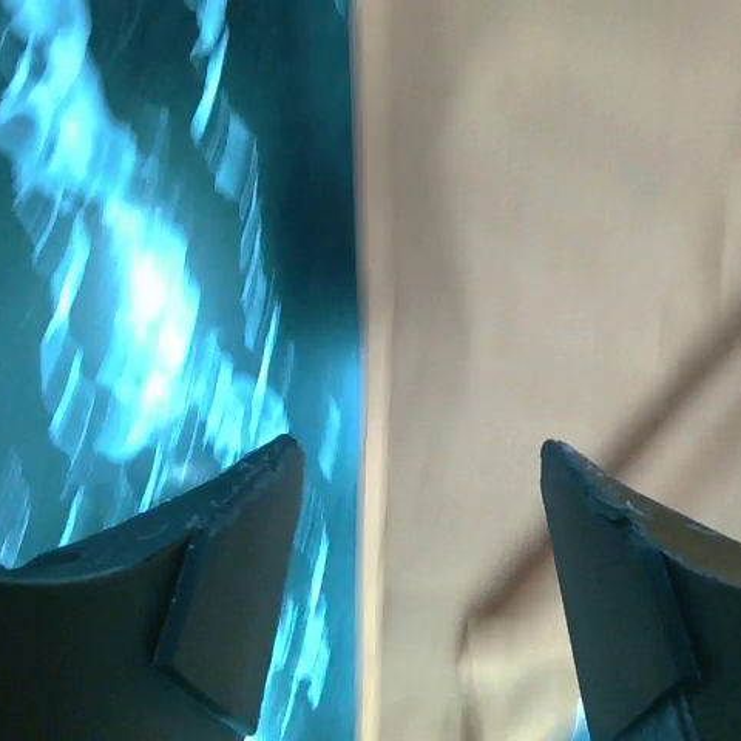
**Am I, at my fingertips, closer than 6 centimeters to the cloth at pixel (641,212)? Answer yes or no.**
no

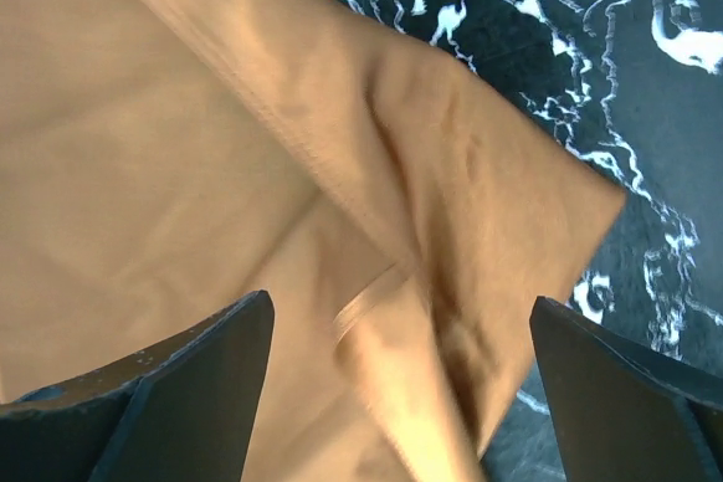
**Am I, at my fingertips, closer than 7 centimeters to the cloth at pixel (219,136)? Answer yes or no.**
no

